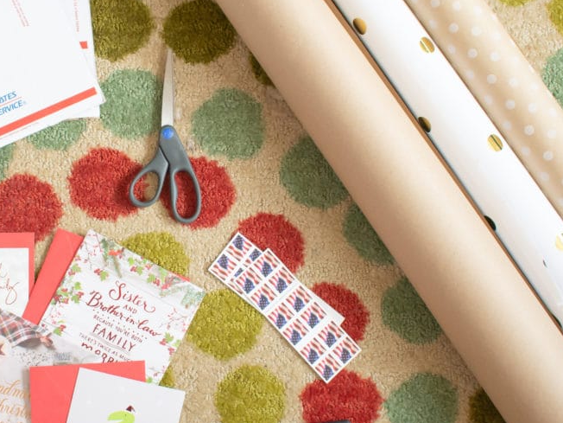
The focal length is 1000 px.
1. Give an estimate of the overall length of the scissors. Give it in cm. Leave out the unit.
16.6
2. camera to the cream polka dot wrapping paper at (452, 124) distance pls
Give it in cm. Leave out the unit.
90.9
